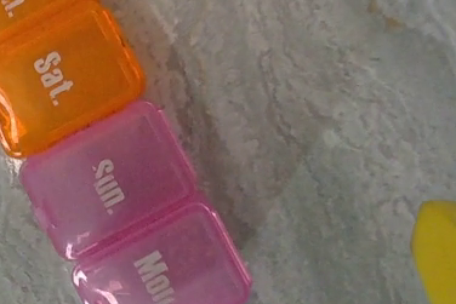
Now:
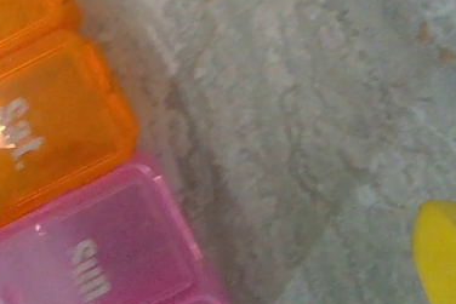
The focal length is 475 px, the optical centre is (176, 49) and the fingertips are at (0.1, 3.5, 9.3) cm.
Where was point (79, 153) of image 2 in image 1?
[100, 93]
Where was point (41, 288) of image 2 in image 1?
[71, 198]
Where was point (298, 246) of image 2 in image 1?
[276, 180]
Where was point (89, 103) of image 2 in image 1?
[107, 55]
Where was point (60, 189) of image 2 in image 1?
[85, 121]
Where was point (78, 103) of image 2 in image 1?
[99, 55]
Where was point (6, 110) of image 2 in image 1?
[45, 61]
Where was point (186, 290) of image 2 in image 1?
[184, 198]
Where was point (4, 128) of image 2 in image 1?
[43, 75]
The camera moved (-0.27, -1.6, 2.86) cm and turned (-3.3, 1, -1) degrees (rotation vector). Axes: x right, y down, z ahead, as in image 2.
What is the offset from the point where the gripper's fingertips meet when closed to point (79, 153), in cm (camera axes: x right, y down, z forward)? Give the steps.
Match in image 1: (100, 93)
Lens distortion: small
With the camera's turn undone = (100, 93) rotated by (3.3, -1, 1) degrees = (91, 64)
Parallax in y = 64 - 153 = -89 px
Pixels from centre = 64 - 49 = 15 px
Depth = (focal length * move down - pixels from centre * move ahead) / parallax = (475 * (-1.6) - 15 * 2.86) / (-89) = (-760 - 42.9) / (-89) = -802.9 / (-89) = 9.0 cm
Right of the camera = (x - centre x) * depth / focal length = (79 - 176) * 9.0 / 475 = -1.8 cm
Down from the camera = (y - centre y) * depth / focal length = (153 - 49) * 9.0 / 475 = 2.0 cm
From the fingertips = (right, down, depth) - fingertips = (-1.8, 2.0, 9.0) - (0.1, 3.5, 9.3) = (-1.9, -1.5, -0.3) cm
If I closed now, would that point be between the fingertips? maybe
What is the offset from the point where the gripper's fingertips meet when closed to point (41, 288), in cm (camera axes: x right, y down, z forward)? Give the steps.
Match in image 1: (71, 198)
Lens distortion: small
With the camera's turn undone = (71, 198) rotated by (3.3, -1, 1) degrees = (62, 167)
Parallax in y = 167 - 288 = -121 px
Pixels from centre = 167 - 49 = 118 px
Depth = (focal length * move down - pixels from centre * move ahead) / parallax = (475 * (-1.6) - 118 * 2.86) / (-121) = (-760 - 337.48) / (-121) = -1097.48 / (-121) = 9.1 cm
Right of the camera = (x - centre x) * depth / focal length = (41 - 176) * 9.1 / 475 = -2.6 cm
Down from the camera = (y - centre y) * depth / focal length = (288 - 49) * 9.1 / 475 = 4.6 cm
From the fingertips = (right, down, depth) - fingertips = (-2.6, 4.6, 9.1) - (0.1, 3.5, 9.3) = (-2.7, 1.1, -0.2) cm
If I closed now, would that point be between the fingertips? maybe
